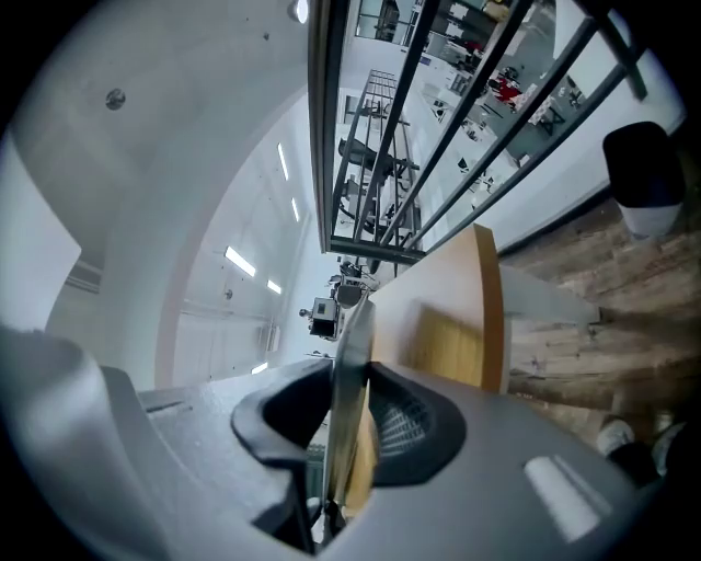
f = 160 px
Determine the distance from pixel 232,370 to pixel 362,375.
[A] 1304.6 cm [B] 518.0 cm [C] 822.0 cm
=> [B] 518.0 cm
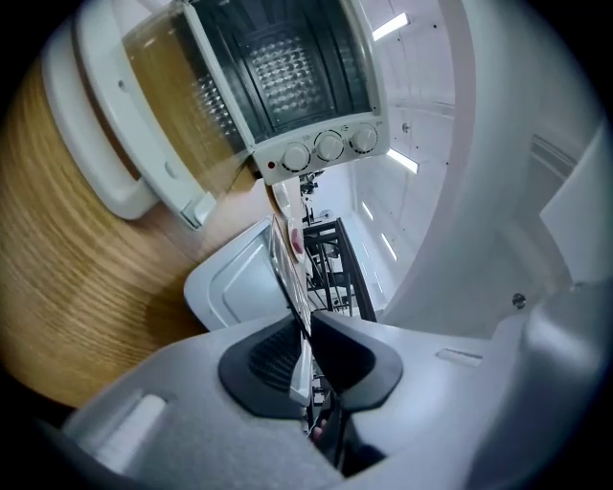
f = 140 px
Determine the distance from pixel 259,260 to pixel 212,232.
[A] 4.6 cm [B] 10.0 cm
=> [B] 10.0 cm
